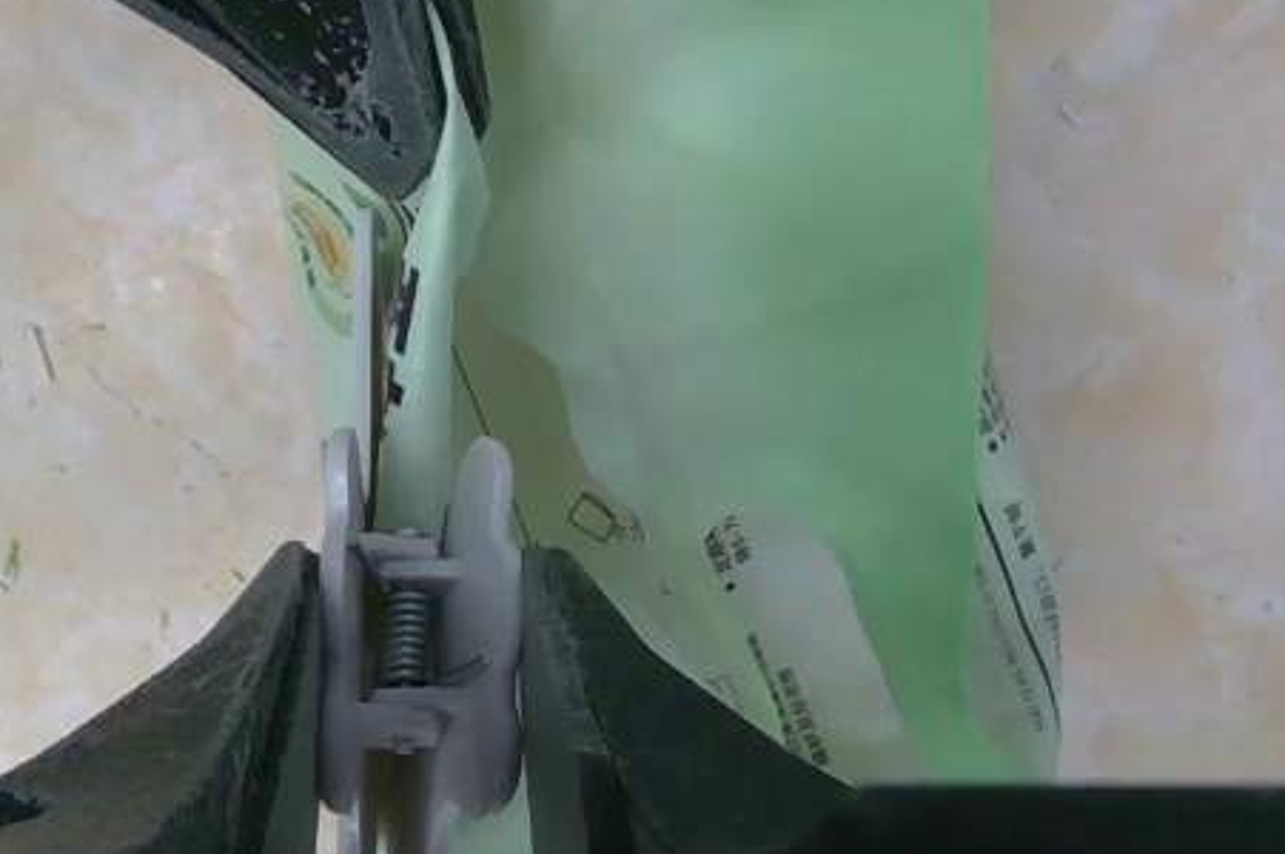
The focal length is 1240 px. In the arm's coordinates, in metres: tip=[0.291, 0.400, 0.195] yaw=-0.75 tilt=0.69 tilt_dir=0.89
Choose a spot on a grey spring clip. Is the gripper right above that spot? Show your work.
Grey spring clip: at (417, 676)
Going straight down, the gripper lands at: (439, 565)
Error right in the picture ≈ -0.002 m
Error up in the picture ≈ -0.011 m
Picture right, in the arm's axes = (cos(yaw), sin(yaw)) = (cos(-0.75), sin(-0.75)) = (0.732, -0.682)
Picture up, in the arm's axes = (-sin(yaw), cos(yaw)) = (0.682, 0.732)
Move = error right × picture right + error up × picture up = -0.002 × (0.732, -0.682) + (-0.011) × (0.682, 0.732) = (-0.009, -0.007) m
Target = tip + move = (0.291, 0.400) + (-0.009, -0.007) = (0.282, 0.393) m
Distance to move = √((-0.009)² + (-0.007)²) = 0.011 m
Lined up (within 0.02 m)? 0.011 < 0.02, so yes
